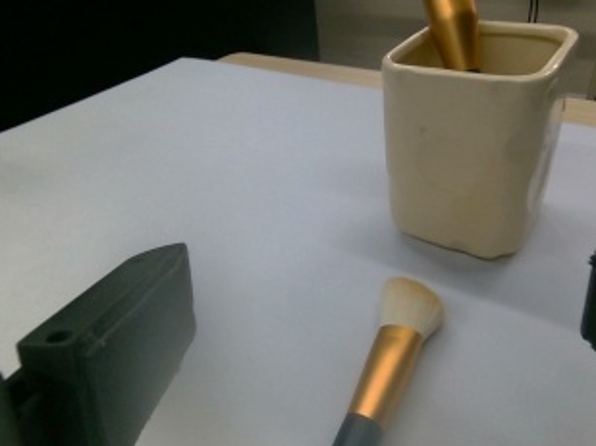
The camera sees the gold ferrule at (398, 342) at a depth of 7 in.
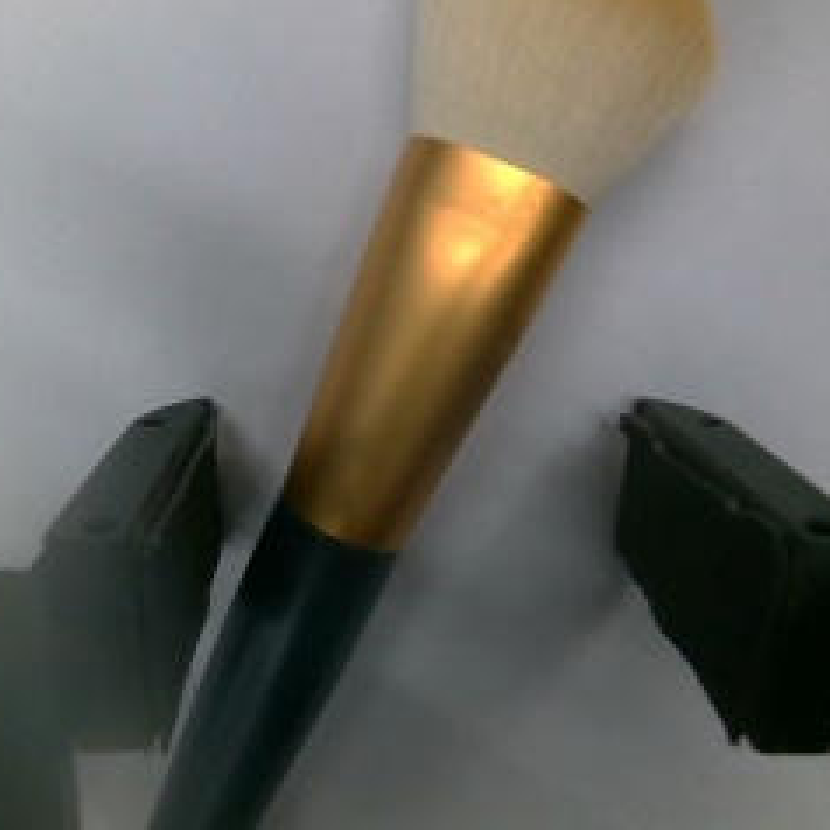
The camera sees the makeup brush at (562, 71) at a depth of 3 in.
